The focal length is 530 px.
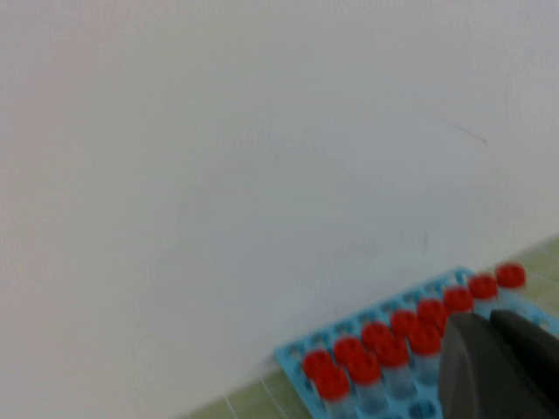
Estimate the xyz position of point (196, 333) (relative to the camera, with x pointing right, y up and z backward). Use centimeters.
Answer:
(-10.6, -14.9, -66.7)

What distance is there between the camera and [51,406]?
2.066 feet

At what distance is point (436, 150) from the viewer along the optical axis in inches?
27.50

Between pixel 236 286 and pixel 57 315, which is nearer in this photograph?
pixel 57 315

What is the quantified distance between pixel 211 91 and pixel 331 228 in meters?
0.234

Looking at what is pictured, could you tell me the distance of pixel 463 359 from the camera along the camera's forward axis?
9.8 cm

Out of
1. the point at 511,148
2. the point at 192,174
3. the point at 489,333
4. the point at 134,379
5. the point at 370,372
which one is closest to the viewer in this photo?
the point at 489,333

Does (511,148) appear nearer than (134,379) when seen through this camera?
No

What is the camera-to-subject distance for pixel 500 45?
2.231 feet

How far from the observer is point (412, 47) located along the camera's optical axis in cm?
63.5

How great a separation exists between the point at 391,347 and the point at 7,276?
0.401 meters

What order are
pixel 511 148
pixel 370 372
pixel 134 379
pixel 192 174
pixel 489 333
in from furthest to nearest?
1. pixel 511 148
2. pixel 134 379
3. pixel 192 174
4. pixel 370 372
5. pixel 489 333

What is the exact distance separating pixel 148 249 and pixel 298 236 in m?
0.183

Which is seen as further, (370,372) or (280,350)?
(280,350)

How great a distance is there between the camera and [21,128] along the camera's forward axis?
50.6 cm

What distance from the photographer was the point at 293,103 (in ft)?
1.976

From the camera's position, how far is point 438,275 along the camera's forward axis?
0.773 metres

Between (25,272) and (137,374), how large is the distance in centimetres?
18.9

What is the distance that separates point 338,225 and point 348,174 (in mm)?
69

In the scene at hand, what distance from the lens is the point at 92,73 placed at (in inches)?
20.13

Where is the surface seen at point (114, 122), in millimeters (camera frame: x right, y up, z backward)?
(-168, 93, -537)

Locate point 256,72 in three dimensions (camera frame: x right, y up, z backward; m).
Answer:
(-0.027, 0.155, -0.574)

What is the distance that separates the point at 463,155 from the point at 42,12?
1.726 feet
